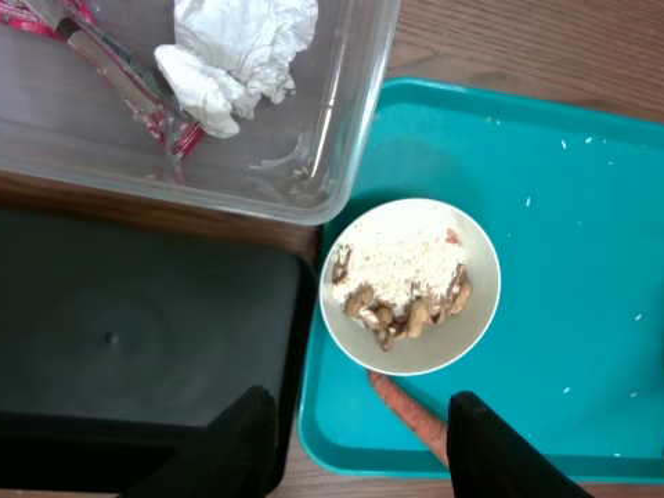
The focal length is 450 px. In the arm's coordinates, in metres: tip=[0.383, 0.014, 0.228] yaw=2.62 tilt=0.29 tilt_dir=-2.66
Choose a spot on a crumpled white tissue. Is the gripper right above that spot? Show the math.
Crumpled white tissue: at (238, 56)
Going straight down, the gripper lands at: (311, 230)
Offset right in the picture ≈ -0.041 m
Offset up in the picture ≈ 0.108 m
Picture right, in the arm's axes = (cos(yaw), sin(yaw)) = (cos(2.62), sin(2.62)) = (-0.867, 0.498)
Picture up, in the arm's axes = (-sin(yaw), cos(yaw)) = (-0.498, -0.867)
Move = offset right * picture right + offset up * picture up = -0.041 * (-0.867, 0.498) + 0.108 * (-0.498, -0.867) = (-0.018, -0.114) m
Target = tip + move = (0.383, 0.014) + (-0.018, -0.114) = (0.365, -0.100) m
Distance to move = sqrt((-0.018)^2 + (-0.114)^2) = 0.115 m
Lined up (within 0.02 m)? 0.115 >= 0.02, so no
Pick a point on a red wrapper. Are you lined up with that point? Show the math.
Red wrapper: at (127, 83)
Going straight down, the gripper lands at: (311, 230)
Offset right in the picture ≈ -0.093 m
Offset up in the picture ≈ 0.087 m
Picture right, in the arm's axes = (cos(yaw), sin(yaw)) = (cos(2.62), sin(2.62)) = (-0.867, 0.498)
Picture up, in the arm's axes = (-sin(yaw), cos(yaw)) = (-0.498, -0.867)
Move = offset right * picture right + offset up * picture up = -0.093 * (-0.867, 0.498) + 0.087 * (-0.498, -0.867) = (0.037, -0.122) m
Target = tip + move = (0.383, 0.014) + (0.037, -0.122) = (0.420, -0.108) m
Distance to move = sqrt(0.037^2 + (-0.122)^2) = 0.127 m
Lined up (within 0.02 m)? 0.127 >= 0.02, so no
